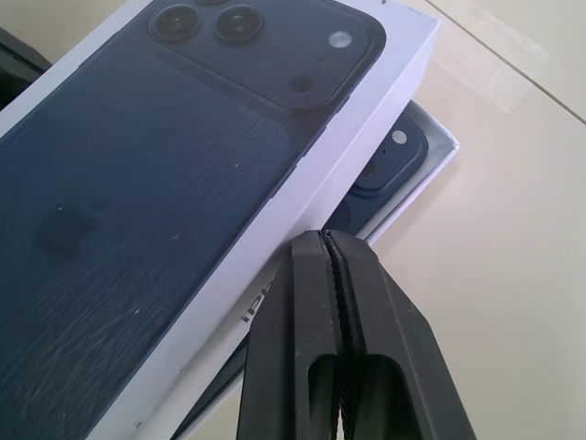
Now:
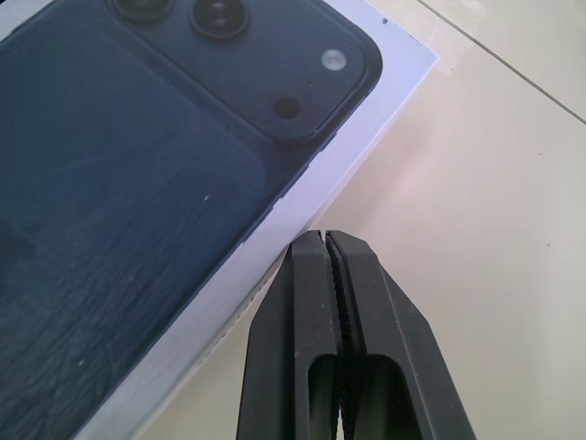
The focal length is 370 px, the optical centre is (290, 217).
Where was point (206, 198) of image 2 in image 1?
moved
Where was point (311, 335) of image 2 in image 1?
on the gripper
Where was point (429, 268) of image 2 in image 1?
[483, 294]
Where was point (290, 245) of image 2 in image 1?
on the gripper
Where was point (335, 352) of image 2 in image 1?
on the gripper
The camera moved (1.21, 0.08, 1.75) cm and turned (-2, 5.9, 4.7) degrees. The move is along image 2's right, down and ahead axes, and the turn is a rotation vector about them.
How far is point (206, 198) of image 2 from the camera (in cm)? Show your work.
Match in image 1: it moved, so can't triangulate
Depth: about 8.8 cm
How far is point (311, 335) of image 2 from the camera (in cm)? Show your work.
Match in image 1: it moves with the camera, so can't triangulate
Depth: about 6.0 cm
